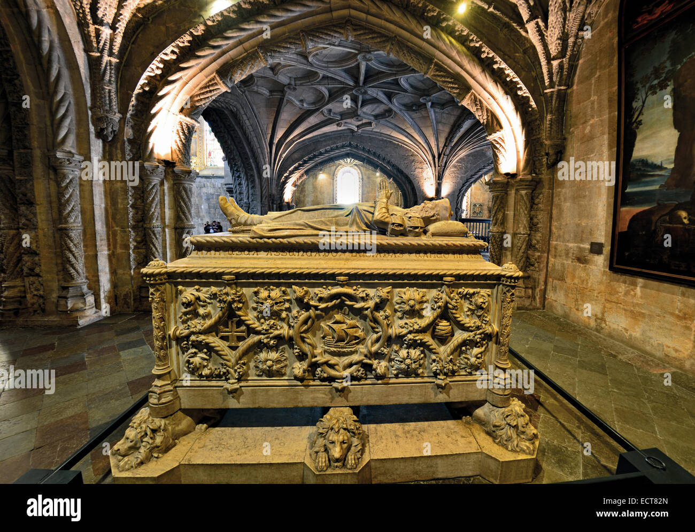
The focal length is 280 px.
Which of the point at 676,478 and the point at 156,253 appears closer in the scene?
the point at 676,478

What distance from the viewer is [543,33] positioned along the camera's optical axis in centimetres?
459

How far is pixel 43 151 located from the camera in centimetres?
404

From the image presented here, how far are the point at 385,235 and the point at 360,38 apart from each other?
15.9ft

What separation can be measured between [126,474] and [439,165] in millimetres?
13927

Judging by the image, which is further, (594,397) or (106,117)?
(106,117)

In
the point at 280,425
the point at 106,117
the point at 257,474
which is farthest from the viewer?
the point at 106,117

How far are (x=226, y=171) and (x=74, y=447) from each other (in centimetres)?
1218

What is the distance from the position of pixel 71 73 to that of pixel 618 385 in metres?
7.88

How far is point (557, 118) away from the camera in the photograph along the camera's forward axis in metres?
4.76

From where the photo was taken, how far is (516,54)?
16.0ft

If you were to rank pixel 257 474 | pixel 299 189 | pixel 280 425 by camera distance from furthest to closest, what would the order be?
pixel 299 189 → pixel 280 425 → pixel 257 474

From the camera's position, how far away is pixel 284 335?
1937mm

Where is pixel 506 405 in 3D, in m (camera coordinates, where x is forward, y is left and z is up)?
(1.98, -1.11, -0.97)

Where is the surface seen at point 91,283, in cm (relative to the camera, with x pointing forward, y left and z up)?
(449, 406, -28)

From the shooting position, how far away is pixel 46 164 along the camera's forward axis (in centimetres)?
407

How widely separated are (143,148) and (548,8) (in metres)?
6.95

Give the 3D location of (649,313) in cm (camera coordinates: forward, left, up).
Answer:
(354, -377, -60)

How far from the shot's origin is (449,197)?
14.1 metres

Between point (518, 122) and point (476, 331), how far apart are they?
474cm

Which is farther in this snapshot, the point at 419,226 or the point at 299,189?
the point at 299,189

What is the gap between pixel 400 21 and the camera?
4883 mm

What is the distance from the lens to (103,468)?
1.75 meters
